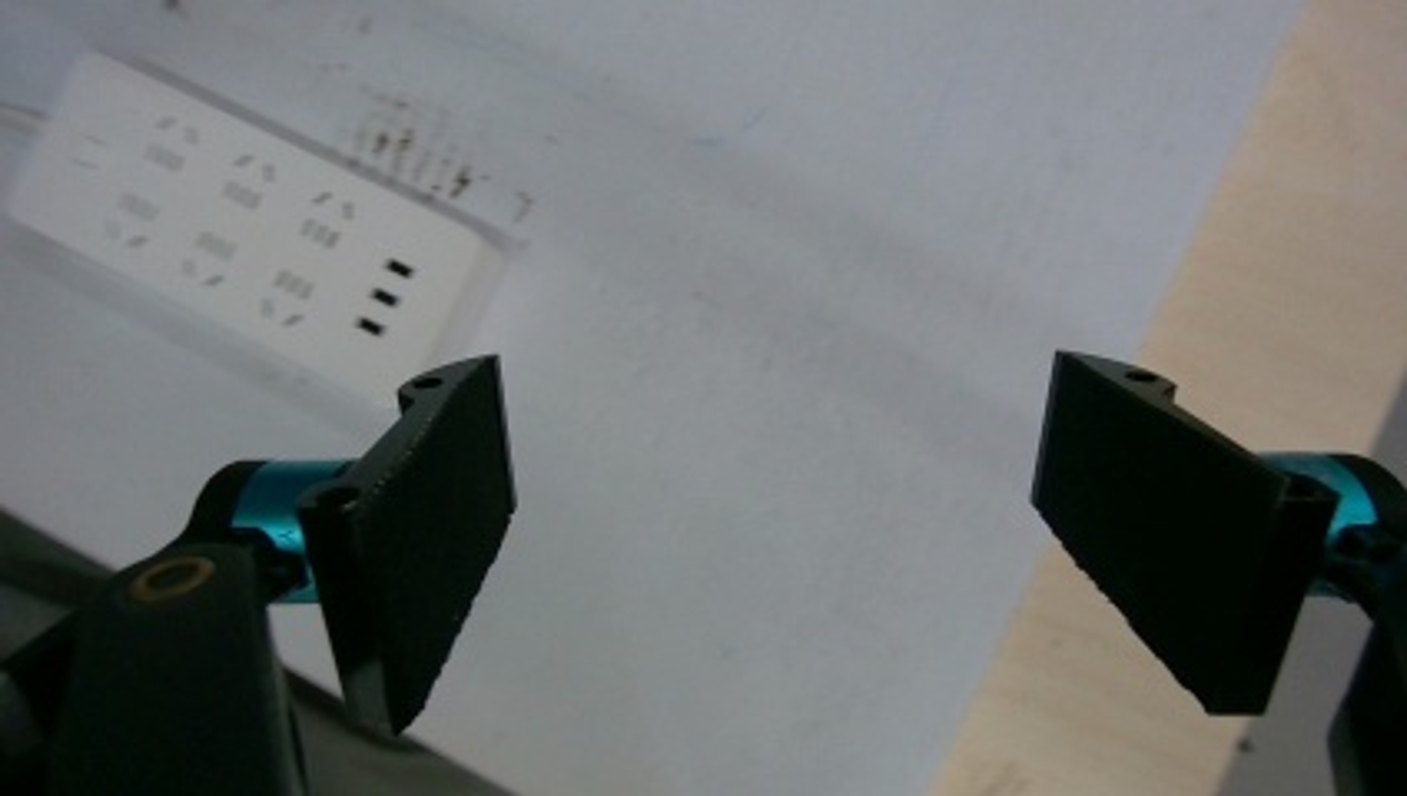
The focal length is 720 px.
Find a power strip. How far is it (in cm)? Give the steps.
Pixel: (320, 263)
Endpoints: (212, 317), (297, 148)
Apparent size = sqrt((297 - 212)^2 + (317 - 148)^2) = 189 px
Real size ≈ 8.4 cm
Distance = focal length * real size / apparent size = 720 * 8.4 / 189 = 32.0 cm
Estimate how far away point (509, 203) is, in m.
0.341
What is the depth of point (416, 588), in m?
0.076
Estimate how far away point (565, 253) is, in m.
0.337
